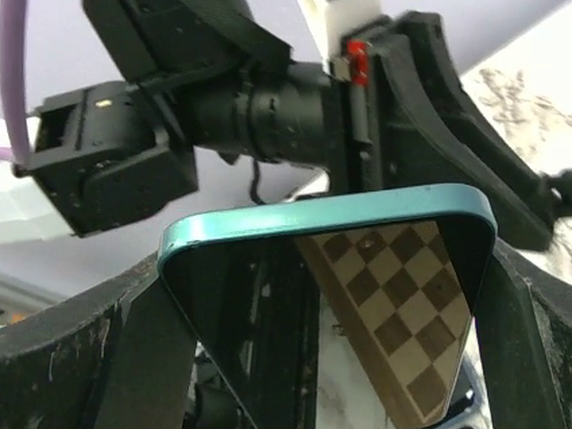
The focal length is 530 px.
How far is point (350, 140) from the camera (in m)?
0.25
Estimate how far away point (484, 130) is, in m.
0.26
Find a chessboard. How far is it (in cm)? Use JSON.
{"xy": [389, 283], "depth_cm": 11.9}
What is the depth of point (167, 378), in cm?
11.5
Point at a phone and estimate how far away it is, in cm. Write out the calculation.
Pixel: (328, 304)
Endpoints: (198, 334), (475, 300)
Span in pixels = √((475 - 198)² + (334 - 300)²) = 279 px
Actual span ≈ 6.6 cm
Distance = focal length · actual span / span in pixels = 530 · 6.6 / 279 = 12.5 cm
